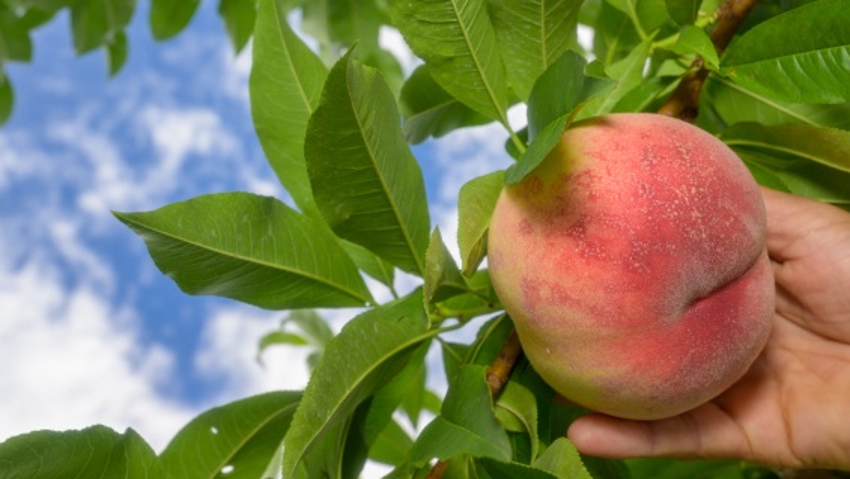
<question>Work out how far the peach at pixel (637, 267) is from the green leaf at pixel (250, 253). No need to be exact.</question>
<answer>11 cm.</answer>
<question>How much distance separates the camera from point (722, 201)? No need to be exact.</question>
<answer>37 cm.</answer>
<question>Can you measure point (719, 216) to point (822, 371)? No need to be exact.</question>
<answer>10 cm.</answer>
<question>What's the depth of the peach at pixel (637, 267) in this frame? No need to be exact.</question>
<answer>36 cm.</answer>
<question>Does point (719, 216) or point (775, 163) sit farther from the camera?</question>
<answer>Point (775, 163).</answer>
